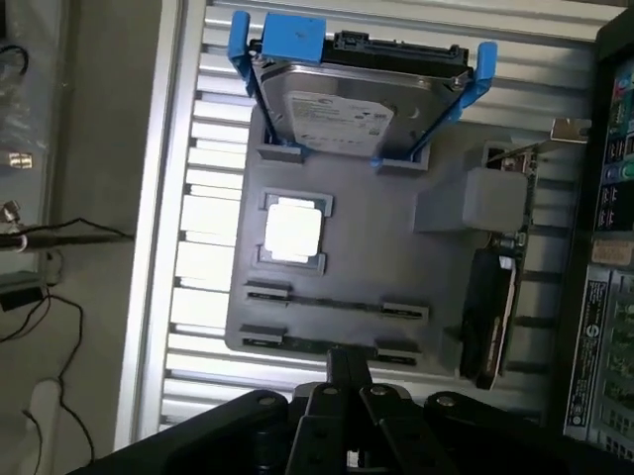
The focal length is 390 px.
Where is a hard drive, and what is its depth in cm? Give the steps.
Position in the image: (347, 94)
Edge pixels: (242, 75), (466, 106)
Apparent size = sqrt((466 - 242)**2 + (106 - 75)**2) = 226 px
True size ~ 11.2 cm
Distance from the camera = focal length * true size / apparent size = 390 * 11.2 / 226 = 19.3 cm
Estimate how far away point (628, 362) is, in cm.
28.4
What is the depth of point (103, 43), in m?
1.171
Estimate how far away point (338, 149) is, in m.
0.299
